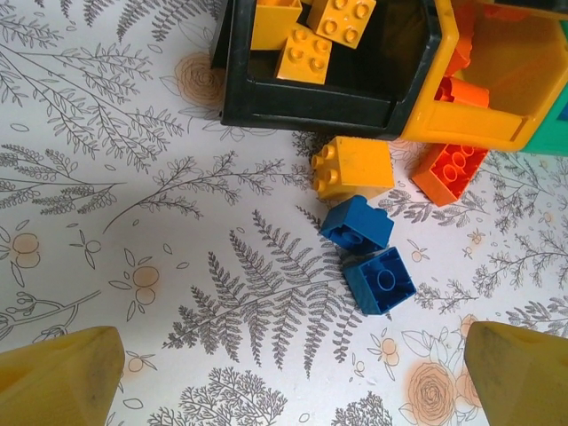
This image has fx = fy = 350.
1. In the image, which direction should the orange-red lego located at 451,172 be nudged to increase its distance from the yellow lego located at 351,166, left or right?
right
2. Tallying items from right to left across the image, does the orange-red lego located at 451,172 get tallied before the yellow lego located at 351,166?
yes
